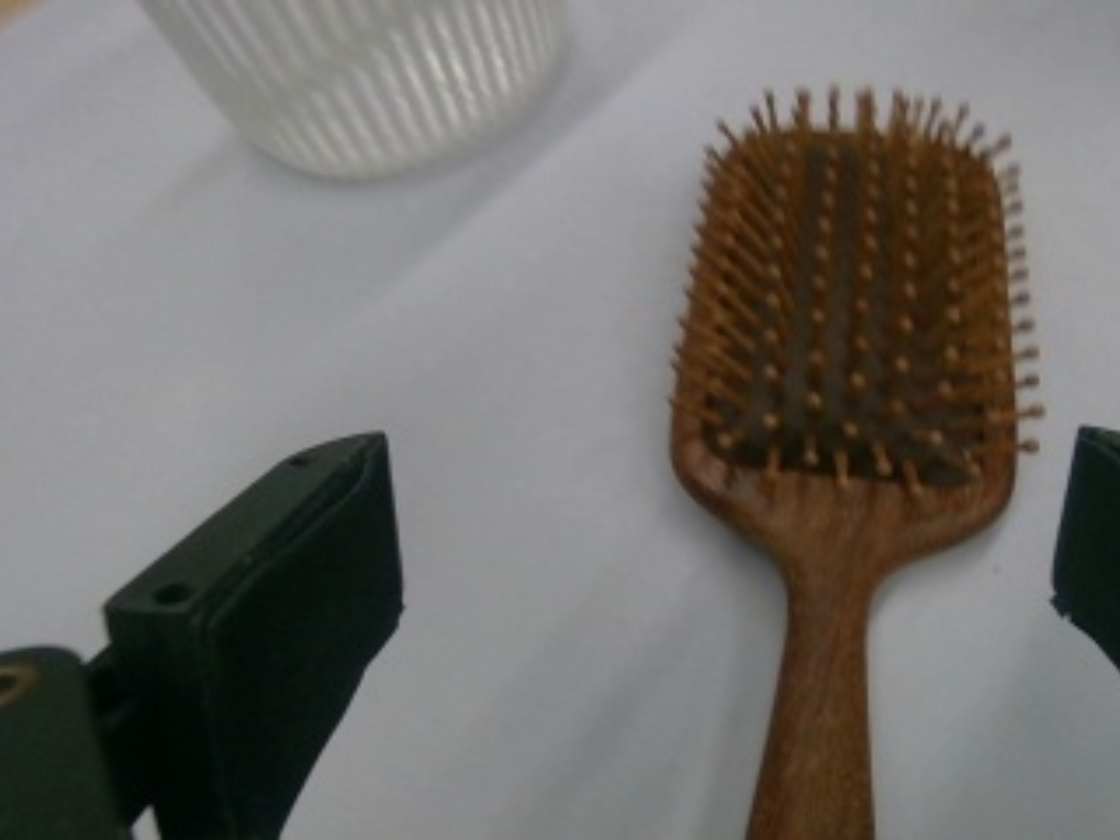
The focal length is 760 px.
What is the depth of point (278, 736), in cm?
6.8
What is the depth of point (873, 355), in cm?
17.8
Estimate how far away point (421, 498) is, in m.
0.196
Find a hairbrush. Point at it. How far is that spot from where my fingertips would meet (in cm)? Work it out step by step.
Where the fingertips would meet: pixel (713, 471), depth ~ 11.4 cm
Hairbrush: pixel (841, 404), depth ~ 17.4 cm
Forward = object depth - fingertip depth = 17.4 - 11.4 = 6.0 cm
Right of the fingertips ~ 3.4 cm
Down from the fingertips ~ -1.1 cm
Distance = sqrt(forward**2 + right**2 + down**2) = sqrt(6.0**2 + 3.4**2 + (-1.1)**2) = 7.0 cm
